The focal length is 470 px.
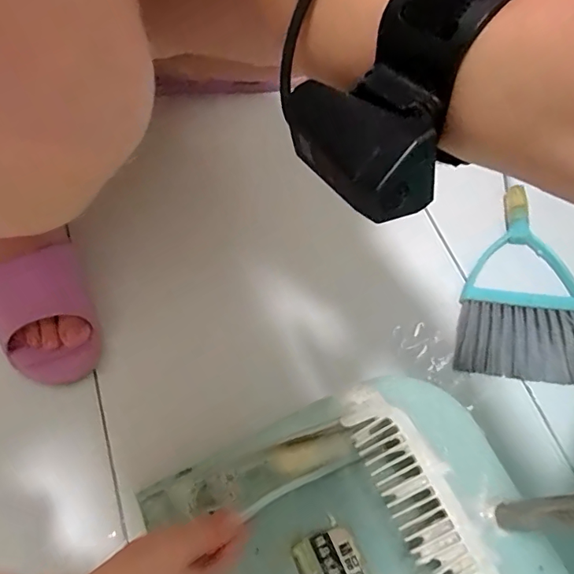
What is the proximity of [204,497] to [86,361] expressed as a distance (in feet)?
0.60

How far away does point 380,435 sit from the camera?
0.34 meters

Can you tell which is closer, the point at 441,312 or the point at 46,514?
the point at 46,514

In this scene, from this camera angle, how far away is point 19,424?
1.404 feet

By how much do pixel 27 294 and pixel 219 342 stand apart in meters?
0.20

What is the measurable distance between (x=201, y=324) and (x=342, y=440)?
202 millimetres

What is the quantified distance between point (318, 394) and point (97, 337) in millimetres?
235

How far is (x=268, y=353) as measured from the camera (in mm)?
493

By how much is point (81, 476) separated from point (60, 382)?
95mm

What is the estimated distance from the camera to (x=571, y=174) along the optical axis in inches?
6.45

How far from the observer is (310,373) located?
1.580 ft

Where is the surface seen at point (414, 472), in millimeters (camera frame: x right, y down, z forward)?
(90, 132, 328)

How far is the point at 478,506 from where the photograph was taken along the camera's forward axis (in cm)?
31.6

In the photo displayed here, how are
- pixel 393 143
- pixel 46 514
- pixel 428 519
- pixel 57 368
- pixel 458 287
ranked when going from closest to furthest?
1. pixel 393 143
2. pixel 428 519
3. pixel 46 514
4. pixel 57 368
5. pixel 458 287

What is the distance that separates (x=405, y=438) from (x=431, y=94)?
9.53 inches

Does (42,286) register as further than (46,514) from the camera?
Yes

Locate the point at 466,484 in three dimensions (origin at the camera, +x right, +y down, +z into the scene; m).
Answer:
(0.124, 0.138, 0.323)

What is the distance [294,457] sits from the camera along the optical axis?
38.6cm

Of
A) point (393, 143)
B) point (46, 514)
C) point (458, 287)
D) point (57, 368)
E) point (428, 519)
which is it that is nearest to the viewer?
point (393, 143)

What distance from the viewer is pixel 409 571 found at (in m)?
0.37

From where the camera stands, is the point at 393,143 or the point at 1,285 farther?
the point at 1,285

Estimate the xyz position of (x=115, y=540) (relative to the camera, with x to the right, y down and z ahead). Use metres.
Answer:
(-0.151, 0.223, 0.386)

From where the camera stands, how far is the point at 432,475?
32.5 cm
